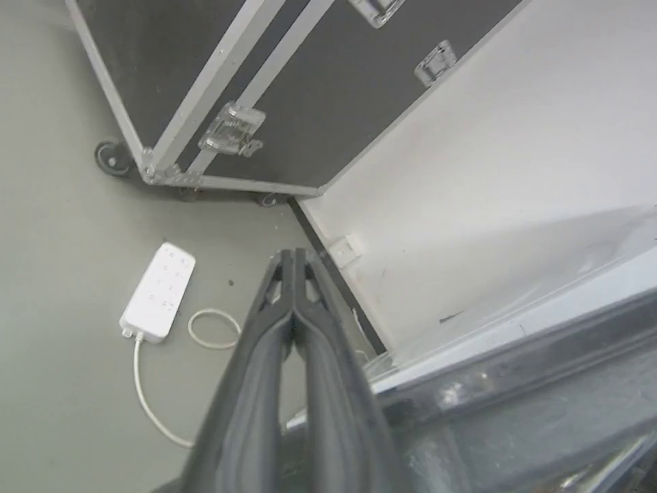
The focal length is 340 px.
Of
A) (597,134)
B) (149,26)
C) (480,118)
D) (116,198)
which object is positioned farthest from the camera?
(480,118)

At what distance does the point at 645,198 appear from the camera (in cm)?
86.4

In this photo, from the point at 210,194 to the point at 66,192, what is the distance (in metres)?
0.44

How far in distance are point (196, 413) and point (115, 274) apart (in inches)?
13.37

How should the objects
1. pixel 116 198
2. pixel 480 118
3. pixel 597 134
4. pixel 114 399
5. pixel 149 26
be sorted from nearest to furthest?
pixel 114 399, pixel 149 26, pixel 116 198, pixel 597 134, pixel 480 118

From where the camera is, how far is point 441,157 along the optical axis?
1110mm

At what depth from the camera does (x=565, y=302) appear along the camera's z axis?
0.48 metres

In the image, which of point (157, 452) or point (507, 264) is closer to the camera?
point (157, 452)

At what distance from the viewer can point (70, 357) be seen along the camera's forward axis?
54.0 cm

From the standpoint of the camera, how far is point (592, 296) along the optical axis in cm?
45.8

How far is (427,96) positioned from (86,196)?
1.06 metres

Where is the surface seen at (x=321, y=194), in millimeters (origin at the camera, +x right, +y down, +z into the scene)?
(-31, -208, 1349)

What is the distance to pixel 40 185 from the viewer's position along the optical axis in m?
0.67

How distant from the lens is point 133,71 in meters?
0.73

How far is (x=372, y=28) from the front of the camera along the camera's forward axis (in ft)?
2.36

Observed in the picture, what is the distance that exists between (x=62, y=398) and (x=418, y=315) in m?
0.99

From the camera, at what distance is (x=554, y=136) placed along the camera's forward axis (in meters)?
0.96

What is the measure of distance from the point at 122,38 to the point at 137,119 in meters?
0.23

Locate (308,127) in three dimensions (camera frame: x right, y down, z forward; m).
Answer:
(-0.053, -0.323, 0.897)

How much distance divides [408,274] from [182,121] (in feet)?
2.80

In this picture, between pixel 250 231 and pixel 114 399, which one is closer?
pixel 114 399

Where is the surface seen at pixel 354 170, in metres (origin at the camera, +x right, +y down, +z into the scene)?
(0.096, -0.291, 1.286)

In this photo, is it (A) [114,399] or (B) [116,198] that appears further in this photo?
(B) [116,198]
